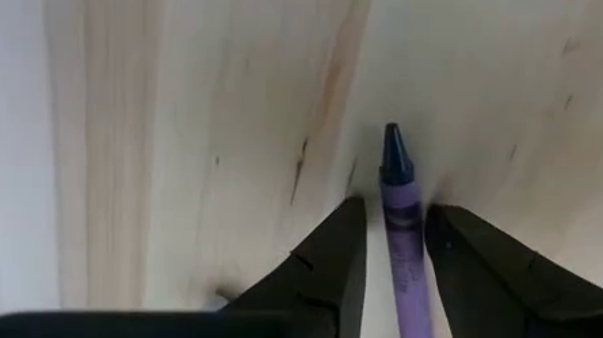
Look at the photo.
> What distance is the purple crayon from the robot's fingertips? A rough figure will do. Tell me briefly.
0.01 m away.
